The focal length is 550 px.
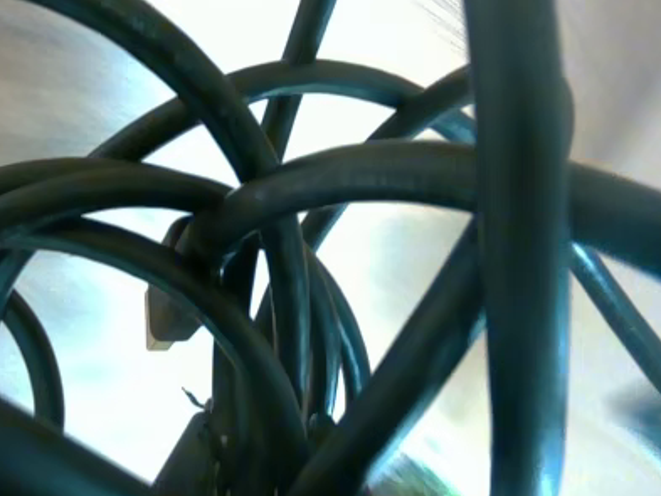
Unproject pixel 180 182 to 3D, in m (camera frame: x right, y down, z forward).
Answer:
(-0.026, -0.011, 0.091)

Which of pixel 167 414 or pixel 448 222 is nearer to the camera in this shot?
pixel 167 414

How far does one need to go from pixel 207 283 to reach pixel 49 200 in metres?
0.030

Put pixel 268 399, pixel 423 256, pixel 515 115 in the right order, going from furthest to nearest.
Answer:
pixel 423 256
pixel 268 399
pixel 515 115

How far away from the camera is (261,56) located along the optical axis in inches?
7.49

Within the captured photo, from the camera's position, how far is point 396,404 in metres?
0.067

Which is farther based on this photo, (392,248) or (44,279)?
(392,248)

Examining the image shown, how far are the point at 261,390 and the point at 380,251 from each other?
277 millimetres

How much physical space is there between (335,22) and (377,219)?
0.143 meters

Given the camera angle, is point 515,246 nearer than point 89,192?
Yes

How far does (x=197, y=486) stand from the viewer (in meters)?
0.067

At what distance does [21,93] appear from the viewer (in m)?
0.133

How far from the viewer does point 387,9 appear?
231 mm

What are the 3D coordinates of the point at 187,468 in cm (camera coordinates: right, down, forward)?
(-1.9, 2.9, 6.9)

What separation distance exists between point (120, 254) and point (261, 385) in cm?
3.4

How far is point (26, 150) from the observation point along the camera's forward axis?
142 millimetres

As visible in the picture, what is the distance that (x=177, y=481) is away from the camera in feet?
0.216

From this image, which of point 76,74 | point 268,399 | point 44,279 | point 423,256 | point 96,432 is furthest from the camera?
point 423,256

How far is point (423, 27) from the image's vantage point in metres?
0.258

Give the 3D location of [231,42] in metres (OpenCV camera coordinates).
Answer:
(-0.033, -0.068, 0.177)

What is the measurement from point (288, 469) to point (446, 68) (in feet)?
0.837

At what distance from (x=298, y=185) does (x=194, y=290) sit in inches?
1.12

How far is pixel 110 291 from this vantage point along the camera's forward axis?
0.639ft
